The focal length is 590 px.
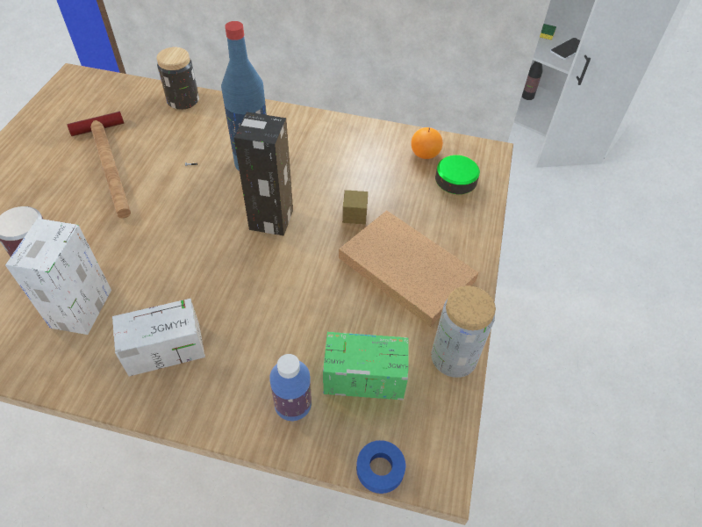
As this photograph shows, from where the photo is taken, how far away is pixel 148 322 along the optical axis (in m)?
0.88

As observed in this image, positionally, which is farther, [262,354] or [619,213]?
[619,213]

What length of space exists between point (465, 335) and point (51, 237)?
0.61 m

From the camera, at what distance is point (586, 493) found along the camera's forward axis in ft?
5.33

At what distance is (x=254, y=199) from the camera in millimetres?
1031

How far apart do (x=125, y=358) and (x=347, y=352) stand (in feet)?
1.08

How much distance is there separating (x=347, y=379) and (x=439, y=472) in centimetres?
18.3

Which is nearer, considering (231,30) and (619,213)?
(231,30)

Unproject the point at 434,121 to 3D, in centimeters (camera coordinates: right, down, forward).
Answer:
(22.1, -37.4, 155.3)

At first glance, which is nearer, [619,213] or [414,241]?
[414,241]

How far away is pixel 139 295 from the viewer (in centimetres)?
100.4

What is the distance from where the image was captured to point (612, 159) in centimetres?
247.4

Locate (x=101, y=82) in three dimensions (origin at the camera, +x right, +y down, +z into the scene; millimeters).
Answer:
(-580, -421, 1368)

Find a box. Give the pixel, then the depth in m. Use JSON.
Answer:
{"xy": [60, 276], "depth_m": 0.850}

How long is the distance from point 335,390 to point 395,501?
0.18 metres

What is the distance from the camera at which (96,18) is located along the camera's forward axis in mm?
1983

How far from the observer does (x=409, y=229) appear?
1.08 meters

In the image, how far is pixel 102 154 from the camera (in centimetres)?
118.2
